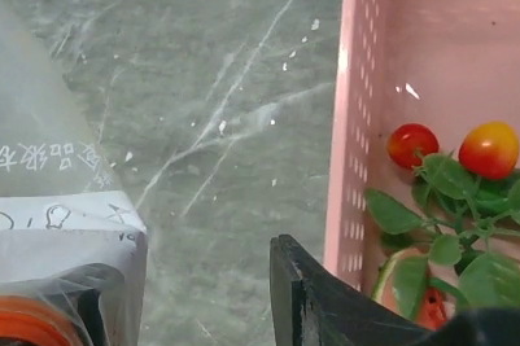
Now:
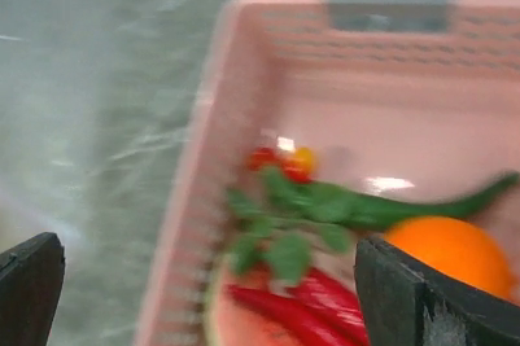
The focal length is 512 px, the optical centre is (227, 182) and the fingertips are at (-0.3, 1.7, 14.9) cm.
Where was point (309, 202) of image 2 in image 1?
[506, 203]
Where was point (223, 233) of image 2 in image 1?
[362, 256]
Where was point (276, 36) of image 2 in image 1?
out of view
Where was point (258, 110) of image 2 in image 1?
[384, 68]
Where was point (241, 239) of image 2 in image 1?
[402, 265]
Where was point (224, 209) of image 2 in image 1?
[364, 220]
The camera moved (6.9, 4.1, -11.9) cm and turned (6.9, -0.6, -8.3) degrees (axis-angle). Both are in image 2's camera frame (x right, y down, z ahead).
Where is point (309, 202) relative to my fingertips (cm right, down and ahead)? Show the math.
Same point in image 1: (506, 203)
Lens distortion: small
Corrected for the turn = (506, 203) rotated by (-6.9, 0.6, 8.3) degrees = (507, 307)
Parallax in x = 507 - 309 = 198 px
Pixels from centre = 507 - 227 = 280 px
Depth = (focal length * move right - pixels from centre * move ahead) / parallax = (512 * 6.9 - 280 * (-11.9)) / 198 = (3532.8 - (-3332)) / 198 = 6864.8 / 198 = 34.7 cm
Right of the camera = (x - centre x) * depth / focal length = (309 - 227) * 34.7 / 512 = 5.6 cm
Down from the camera = (y - centre y) * depth / focal length = (202 - 182) * 34.7 / 512 = 1.4 cm
From the fingertips = (right, down, depth) - fingertips = (5.6, 1.4, 34.7) - (-0.3, 1.7, 14.9) = (5.9, -0.3, 19.8) cm
Would closing now pinch that exact spot? no
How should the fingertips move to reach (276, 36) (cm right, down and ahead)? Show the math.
Same point in image 1: out of view, so can't triangulate
Depth by eye: about 37.2 cm
Right of the camera = (x - centre x) * depth / focal length = (276 - 227) * 37.2 / 512 = 3.6 cm
Down from the camera = (y - centre y) * depth / focal length = (36 - 182) * 37.2 / 512 = -10.6 cm
From the fingertips = (right, down, depth) - fingertips = (3.6, -10.6, 37.2) - (-0.3, 1.7, 14.9) = (3.9, -12.3, 22.3) cm
Would closing now pinch that exact spot? no
